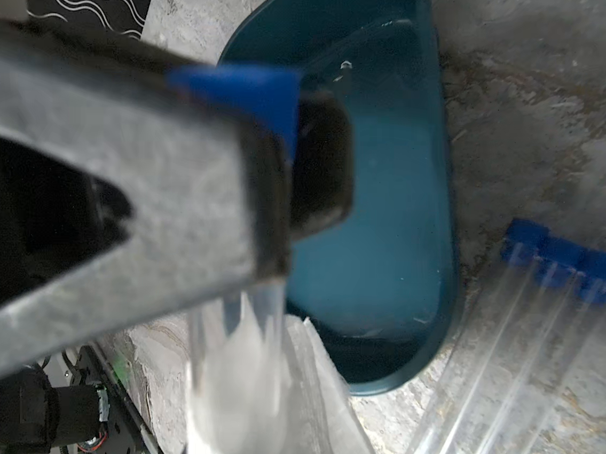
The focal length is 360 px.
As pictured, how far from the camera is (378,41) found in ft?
0.92

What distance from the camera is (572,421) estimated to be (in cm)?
18.0

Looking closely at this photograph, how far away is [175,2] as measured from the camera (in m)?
0.51

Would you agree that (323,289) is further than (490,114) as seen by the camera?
Yes

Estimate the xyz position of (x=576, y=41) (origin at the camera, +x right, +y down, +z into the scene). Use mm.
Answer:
(134, -86, 213)

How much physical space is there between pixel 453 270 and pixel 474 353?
7.2 cm

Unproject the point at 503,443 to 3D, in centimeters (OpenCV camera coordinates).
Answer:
(9.7, 10.0, 19.1)

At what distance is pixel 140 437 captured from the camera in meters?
0.36

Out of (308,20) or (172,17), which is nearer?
(308,20)

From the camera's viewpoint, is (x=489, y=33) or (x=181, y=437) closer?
(x=489, y=33)

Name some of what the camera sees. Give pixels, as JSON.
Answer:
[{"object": "white tissue", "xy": [238, 452]}]

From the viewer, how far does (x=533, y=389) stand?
190 mm

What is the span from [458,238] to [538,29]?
11.1cm

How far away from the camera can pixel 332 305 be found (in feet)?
0.85

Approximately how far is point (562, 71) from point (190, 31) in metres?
0.41

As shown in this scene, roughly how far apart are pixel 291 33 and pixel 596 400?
27.5cm

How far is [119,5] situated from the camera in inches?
23.07

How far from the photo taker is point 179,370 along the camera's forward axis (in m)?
0.35
